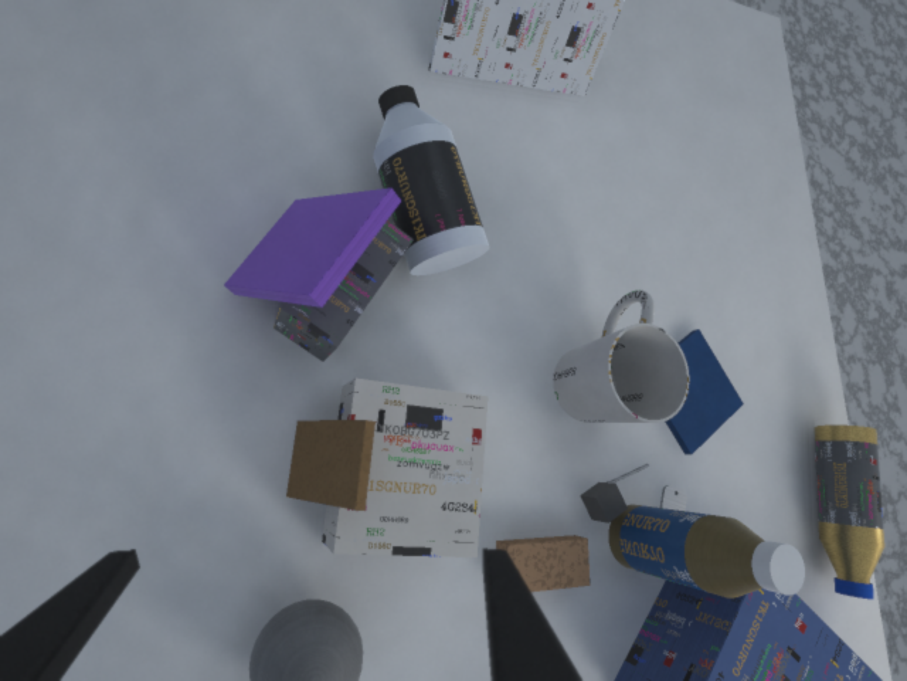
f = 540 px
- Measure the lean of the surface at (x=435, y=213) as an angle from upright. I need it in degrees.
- 65°.
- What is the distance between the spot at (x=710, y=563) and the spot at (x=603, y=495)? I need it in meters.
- 0.094 m.
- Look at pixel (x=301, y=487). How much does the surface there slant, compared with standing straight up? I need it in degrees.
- 24°.
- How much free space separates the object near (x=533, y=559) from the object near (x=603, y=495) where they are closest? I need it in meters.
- 0.021 m.
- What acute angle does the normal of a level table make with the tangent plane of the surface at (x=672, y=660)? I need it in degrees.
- 0°.
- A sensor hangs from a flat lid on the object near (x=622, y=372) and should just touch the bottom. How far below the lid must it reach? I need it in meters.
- 0.080 m.
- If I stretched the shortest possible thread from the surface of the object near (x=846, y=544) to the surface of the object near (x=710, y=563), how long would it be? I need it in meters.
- 0.185 m.
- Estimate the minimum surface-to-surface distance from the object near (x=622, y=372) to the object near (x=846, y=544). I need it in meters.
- 0.235 m.
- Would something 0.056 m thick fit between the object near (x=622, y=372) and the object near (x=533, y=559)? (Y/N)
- Y.
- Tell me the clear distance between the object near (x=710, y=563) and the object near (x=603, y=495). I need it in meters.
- 0.008 m.
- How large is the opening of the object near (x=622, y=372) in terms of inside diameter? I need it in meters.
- 0.071 m.
